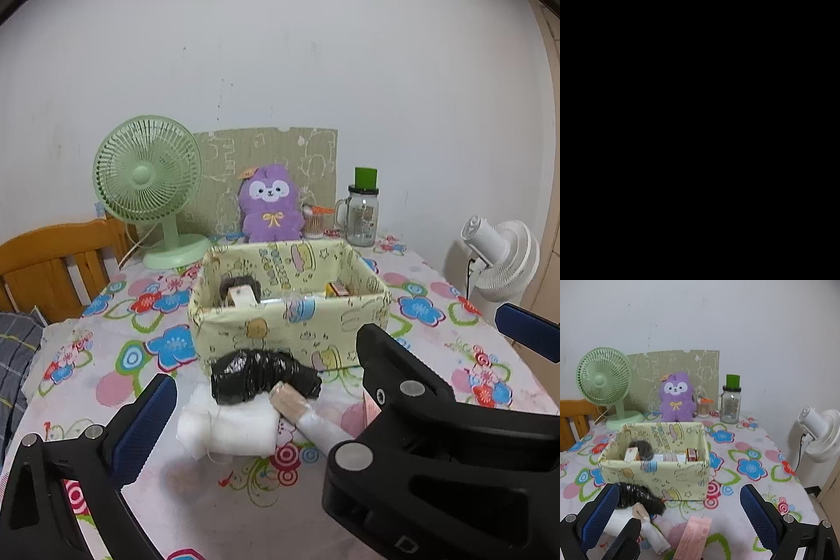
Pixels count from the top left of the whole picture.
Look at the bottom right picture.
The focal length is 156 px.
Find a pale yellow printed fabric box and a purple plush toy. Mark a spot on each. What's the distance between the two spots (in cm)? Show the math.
Pale yellow printed fabric box: pixel (655, 474), depth: about 25.0 cm
Purple plush toy: pixel (677, 400), depth: about 57.3 cm
Gap across the image: about 21.1 cm
Depth gap = 57.3 - 25.0 = 32.3 cm
Total distance = sqrt(gap across the image^2 + depth gap^2) = sqrt(21.1^2 + 32.3^2) = 38.6 cm
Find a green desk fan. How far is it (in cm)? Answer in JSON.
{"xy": [604, 380], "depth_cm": 44.2}
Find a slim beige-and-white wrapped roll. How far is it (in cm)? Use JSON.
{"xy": [652, 534], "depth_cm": 20.4}
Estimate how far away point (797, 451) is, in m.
0.78
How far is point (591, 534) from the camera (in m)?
0.07
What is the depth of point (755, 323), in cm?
47.5
